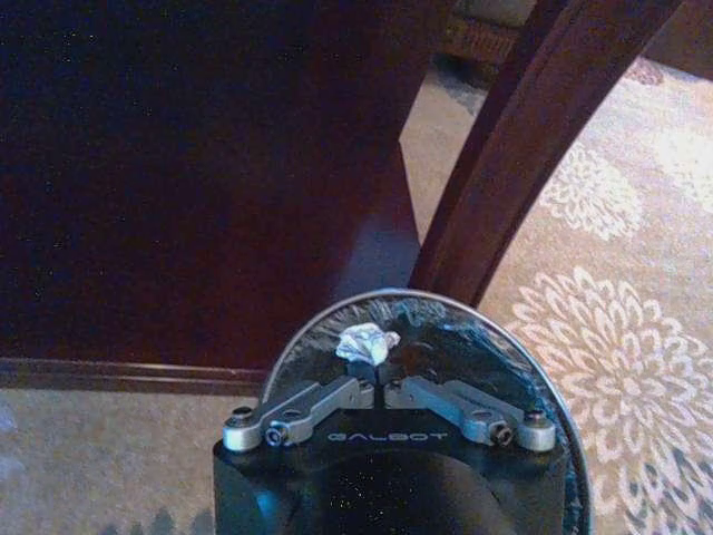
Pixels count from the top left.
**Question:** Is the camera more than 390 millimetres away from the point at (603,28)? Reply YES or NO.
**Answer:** NO

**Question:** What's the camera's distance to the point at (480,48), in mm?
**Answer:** 1014 millimetres

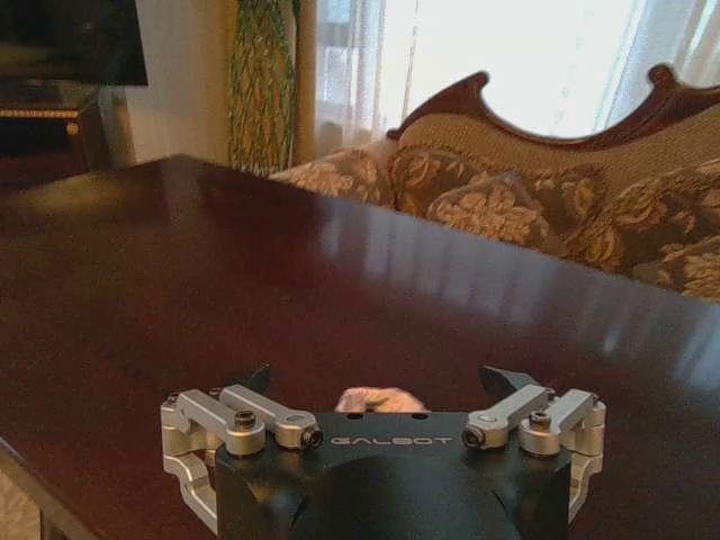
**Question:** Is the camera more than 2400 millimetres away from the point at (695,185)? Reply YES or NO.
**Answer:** NO

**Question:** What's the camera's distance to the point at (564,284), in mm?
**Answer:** 446 millimetres

